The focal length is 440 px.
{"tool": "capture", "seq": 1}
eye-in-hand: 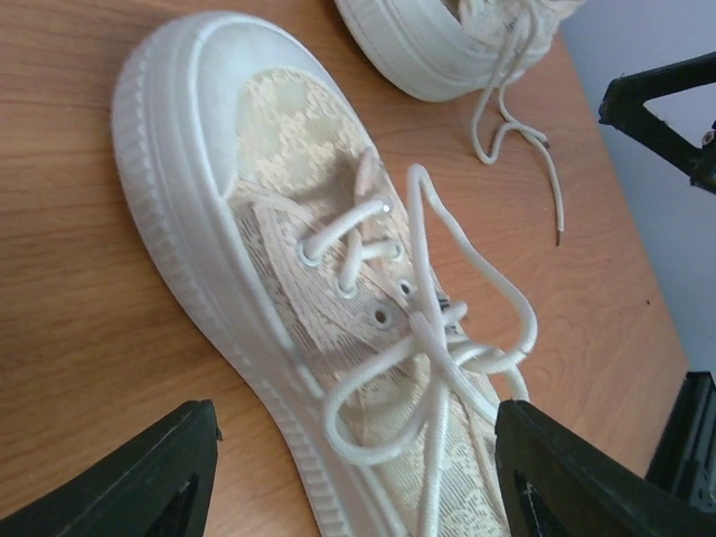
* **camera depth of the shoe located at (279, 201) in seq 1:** 13.4 centimeters
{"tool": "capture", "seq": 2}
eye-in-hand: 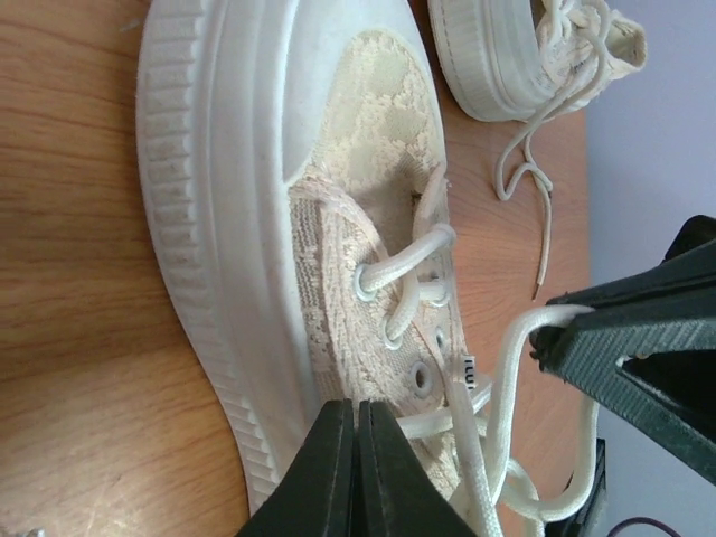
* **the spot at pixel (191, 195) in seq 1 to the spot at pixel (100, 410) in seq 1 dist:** 7.0 centimeters
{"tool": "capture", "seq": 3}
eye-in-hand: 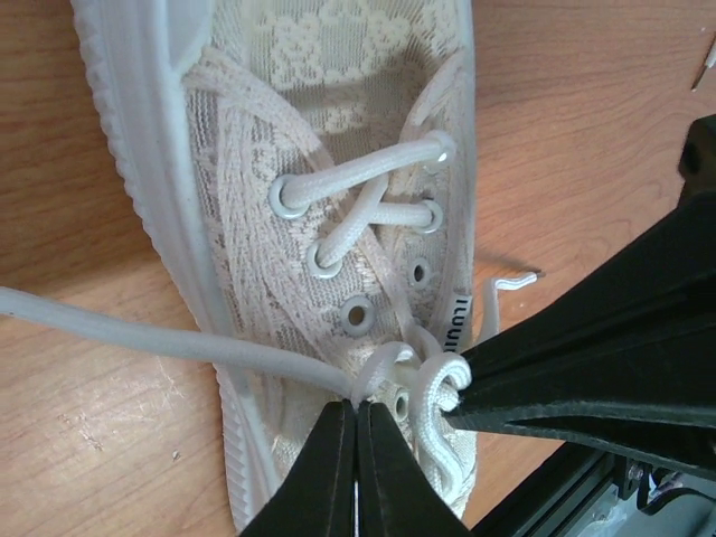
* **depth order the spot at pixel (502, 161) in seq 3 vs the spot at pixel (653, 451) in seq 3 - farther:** the spot at pixel (502, 161) in seq 3
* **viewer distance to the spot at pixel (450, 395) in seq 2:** 11.5 centimeters
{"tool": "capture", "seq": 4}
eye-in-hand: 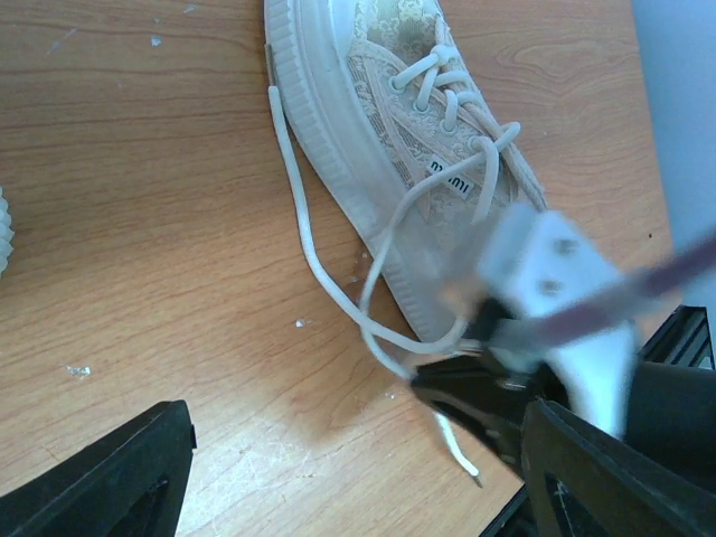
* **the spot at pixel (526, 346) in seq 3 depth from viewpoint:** 10.3 centimeters
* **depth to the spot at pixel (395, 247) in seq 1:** 16.2 centimeters
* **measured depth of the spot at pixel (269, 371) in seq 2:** 10.1 centimeters
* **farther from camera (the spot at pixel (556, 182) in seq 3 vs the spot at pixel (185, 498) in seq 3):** the spot at pixel (556, 182) in seq 3
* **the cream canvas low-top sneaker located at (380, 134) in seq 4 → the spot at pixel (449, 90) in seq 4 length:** 4.4 centimeters
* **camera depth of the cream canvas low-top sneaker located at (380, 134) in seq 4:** 20.0 centimeters
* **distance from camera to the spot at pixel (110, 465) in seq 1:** 6.5 centimeters
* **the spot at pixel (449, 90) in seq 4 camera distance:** 21.1 centimeters
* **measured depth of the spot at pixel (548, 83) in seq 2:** 26.5 centimeters
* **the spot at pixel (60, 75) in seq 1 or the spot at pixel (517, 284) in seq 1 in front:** the spot at pixel (60, 75) in seq 1
